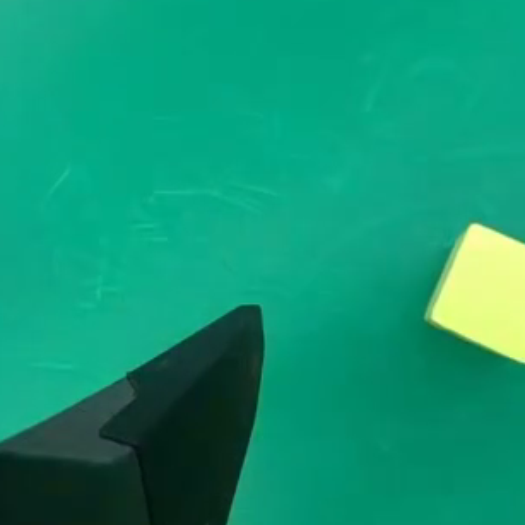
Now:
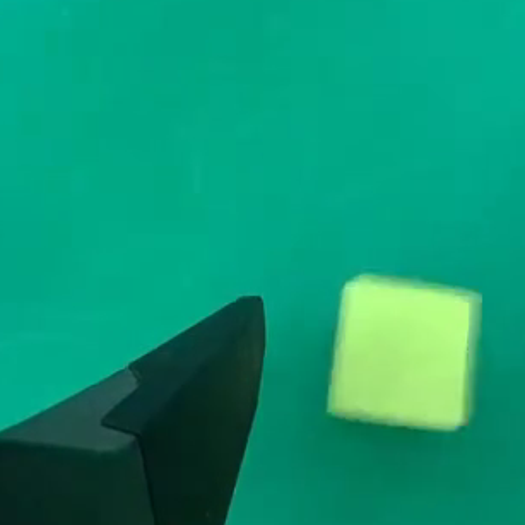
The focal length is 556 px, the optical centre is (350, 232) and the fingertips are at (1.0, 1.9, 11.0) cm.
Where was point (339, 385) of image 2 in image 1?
[437, 304]
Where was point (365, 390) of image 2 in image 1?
[457, 313]
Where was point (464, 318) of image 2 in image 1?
out of view
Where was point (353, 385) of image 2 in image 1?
[448, 307]
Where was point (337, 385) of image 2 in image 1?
[436, 303]
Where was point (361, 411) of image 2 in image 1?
[451, 329]
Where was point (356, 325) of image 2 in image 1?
[462, 260]
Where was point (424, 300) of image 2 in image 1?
[524, 257]
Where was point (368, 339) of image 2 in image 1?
[469, 275]
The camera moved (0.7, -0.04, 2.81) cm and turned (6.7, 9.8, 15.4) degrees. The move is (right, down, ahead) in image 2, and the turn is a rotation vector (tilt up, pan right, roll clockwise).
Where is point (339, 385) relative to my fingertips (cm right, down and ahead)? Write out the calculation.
In image 1: (437, 304)
Lens distortion: small
Without the rotation = (437, 304) rotated by (-6.7, -9.8, -15.4) degrees = (368, 356)
Parallax in x = 368 − 339 = 29 px
Pixels from centre = 368 − 350 = 18 px
Depth = (focal length × move right − pixels from centre × move ahead) ÷ parallax = (556 × 0.7 − 18 × 2.81) ÷ 29 = (389.2 − 50.58) ÷ 29 = 338.62 ÷ 29 = 11.7 cm
Right of the camera = (x − centre x) × depth ÷ focal length = (339 − 350) × 11.7 ÷ 556 = -0.2 cm
Down from the camera = (y − centre y) × depth ÷ focal length = (385 − 232) × 11.7 ÷ 556 = 3.2 cm
Offset = (right, down, depth) − fingertips = (-0.2, 3.2, 11.7) − (1.0, 1.9, 11.0) = (-1.2, 1.3, 0.7) cm
Between the fingers? maybe
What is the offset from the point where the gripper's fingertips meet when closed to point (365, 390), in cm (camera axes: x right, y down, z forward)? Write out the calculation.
In image 1: (457, 313)
Lens distortion: small
Without the rotation = (457, 313) rotated by (-6.7, -9.8, -15.4) degrees = (389, 359)
Parallax in y = 359 − 390 = -31 px
Pixels from centre = 359 − 232 = 127 px
Depth = (focal length × move down − pixels from centre × move ahead) ÷ parallax = (556 × (-0.04) − 127 × 2.81) ÷ (-31) = (-22.24 − 356.87) ÷ (-31) = -379.11 ÷ (-31) = 12.2 cm
Right of the camera = (x − centre x) × depth ÷ focal length = (365 − 350) × 12.2 ÷ 556 = 0.3 cm
Down from the camera = (y − centre y) × depth ÷ focal length = (390 − 232) × 12.2 ÷ 556 = 3.5 cm
Offset = (right, down, depth) − fingertips = (0.3, 3.5, 12.2) − (1.0, 1.9, 11.0) = (-0.7, 1.6, 1.2) cm
Between the fingers? no
